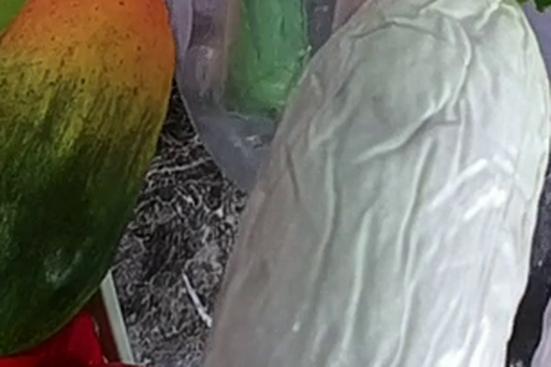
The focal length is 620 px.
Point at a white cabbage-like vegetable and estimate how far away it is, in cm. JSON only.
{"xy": [377, 277], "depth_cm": 8.2}
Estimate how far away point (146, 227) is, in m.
0.312
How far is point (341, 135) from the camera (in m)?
0.088
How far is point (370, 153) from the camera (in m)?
0.086
